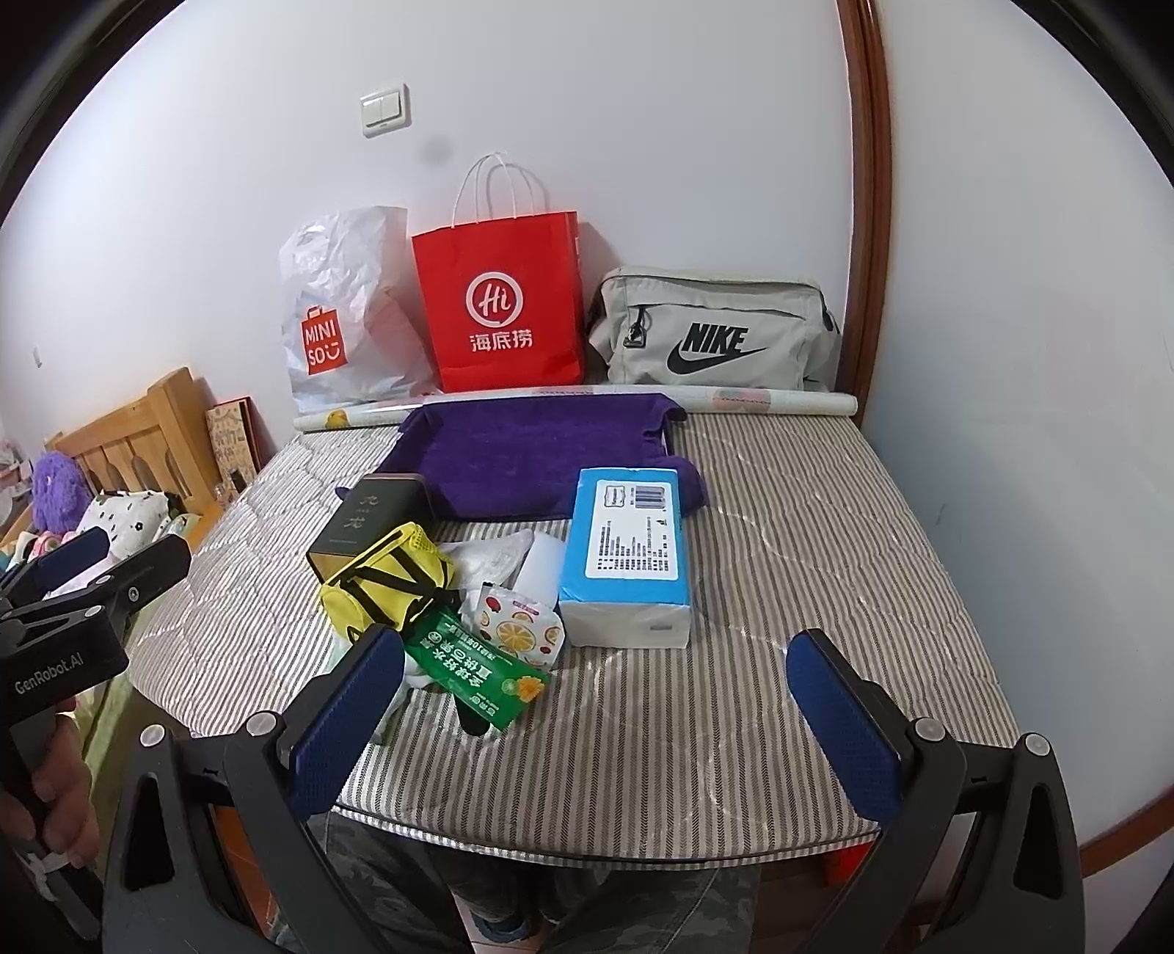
The width of the fruit-printed packet near (527,630) is 0.063 m.
From the viewpoint of this photo, the fruit-printed packet near (527,630) is 0.291 m away.
The green printed packet near (475,671) and the grey Nike pouch differ in depth, and the closer of them is the green printed packet.
